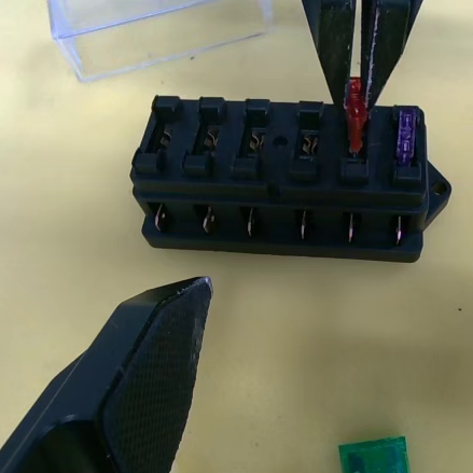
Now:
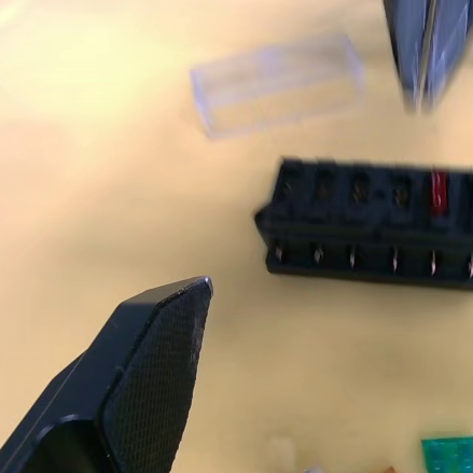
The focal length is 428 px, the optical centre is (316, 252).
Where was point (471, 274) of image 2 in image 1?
[398, 240]
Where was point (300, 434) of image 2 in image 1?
[186, 451]
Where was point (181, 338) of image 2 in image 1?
on the gripper
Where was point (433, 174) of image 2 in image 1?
[348, 112]
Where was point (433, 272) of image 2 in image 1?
[351, 238]
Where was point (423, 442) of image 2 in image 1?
[341, 448]
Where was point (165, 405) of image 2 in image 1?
on the gripper
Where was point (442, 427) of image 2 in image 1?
[364, 428]
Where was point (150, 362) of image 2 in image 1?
on the gripper
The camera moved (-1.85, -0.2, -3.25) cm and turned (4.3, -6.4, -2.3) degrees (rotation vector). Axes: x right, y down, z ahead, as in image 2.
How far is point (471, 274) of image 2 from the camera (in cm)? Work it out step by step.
In image 1: (398, 240)
Lens distortion: small
With the camera's turn undone = (398, 240) rotated by (-4.3, 6.4, 2.3) degrees = (449, 277)
Shift in x = 449 - 471 = -22 px
Pixels from centre = 449 - 316 = 133 px
Depth = (focal length * move right - pixels from centre * move ahead) / shift = (428 * (-1.85) - 133 * (-3.25)) / (-22) = (-791.8 - (-432.25)) / (-22) = -359.55 / (-22) = 16.3 cm
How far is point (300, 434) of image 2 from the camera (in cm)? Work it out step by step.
In image 1: (186, 451)
Lens distortion: small
With the camera's turn undone = (186, 451) rotated by (-4.3, 6.4, 2.3) degrees = (224, 481)
Shift in x = 224 - 300 = -76 px
Pixels from centre = 224 - 316 = -92 px
Depth = (focal length * move right - pixels from centre * move ahead) / shift = (428 * (-1.85) - (-92) * (-3.25)) / (-76) = (-791.8 - 299) / (-76) = -1090.8 / (-76) = 14.4 cm
